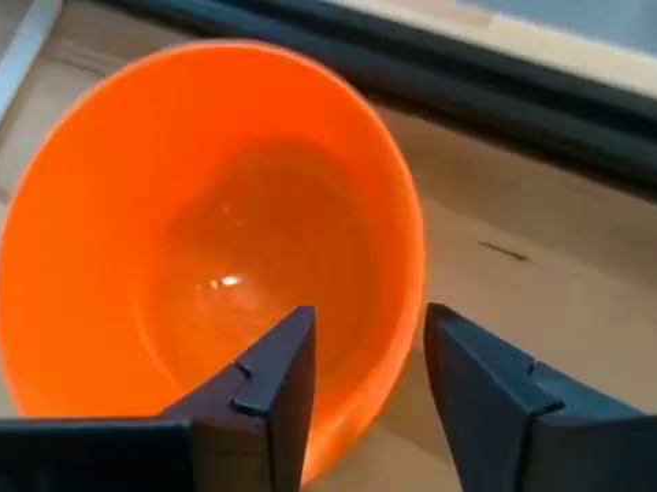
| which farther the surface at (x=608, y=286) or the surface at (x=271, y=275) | the surface at (x=271, y=275) |
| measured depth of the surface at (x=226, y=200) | 17.0 cm |
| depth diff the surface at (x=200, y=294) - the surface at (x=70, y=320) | 2.3 cm |
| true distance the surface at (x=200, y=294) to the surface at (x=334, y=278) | 5.1 cm |
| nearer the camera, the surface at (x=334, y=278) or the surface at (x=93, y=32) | the surface at (x=334, y=278) |
